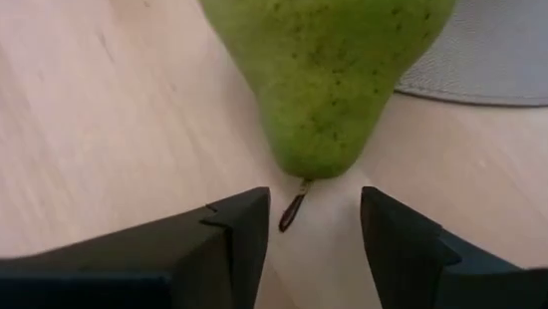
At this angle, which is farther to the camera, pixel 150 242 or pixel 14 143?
pixel 14 143

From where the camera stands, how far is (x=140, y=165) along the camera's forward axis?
0.379 ft

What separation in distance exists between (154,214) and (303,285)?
0.055 meters

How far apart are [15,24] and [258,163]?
0.397 feet

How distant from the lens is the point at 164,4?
0.145 m

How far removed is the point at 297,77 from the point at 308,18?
16mm

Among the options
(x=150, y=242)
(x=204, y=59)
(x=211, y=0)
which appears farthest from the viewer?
(x=204, y=59)

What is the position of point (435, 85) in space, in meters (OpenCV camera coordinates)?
(0.068, -0.029, 0.132)

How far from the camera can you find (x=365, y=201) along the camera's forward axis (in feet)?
0.310

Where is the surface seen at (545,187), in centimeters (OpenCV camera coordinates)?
(10.4, 1.3, 11.9)

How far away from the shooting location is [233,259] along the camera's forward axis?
6.6 cm

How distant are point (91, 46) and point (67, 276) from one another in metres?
0.127

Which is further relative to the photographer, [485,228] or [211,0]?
[485,228]

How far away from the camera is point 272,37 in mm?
82

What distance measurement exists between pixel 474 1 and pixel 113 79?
0.170 metres

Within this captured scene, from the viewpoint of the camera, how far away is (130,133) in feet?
0.396

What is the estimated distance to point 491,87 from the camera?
13.3cm

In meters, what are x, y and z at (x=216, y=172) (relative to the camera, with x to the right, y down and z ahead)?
(-0.021, 0.007, 0.117)

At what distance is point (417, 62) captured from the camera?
0.136 meters

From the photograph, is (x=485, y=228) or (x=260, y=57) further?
(x=485, y=228)

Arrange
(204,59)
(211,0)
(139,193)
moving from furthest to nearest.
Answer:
(204,59) → (139,193) → (211,0)

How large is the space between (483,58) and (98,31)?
6.65 inches

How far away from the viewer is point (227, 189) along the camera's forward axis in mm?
115
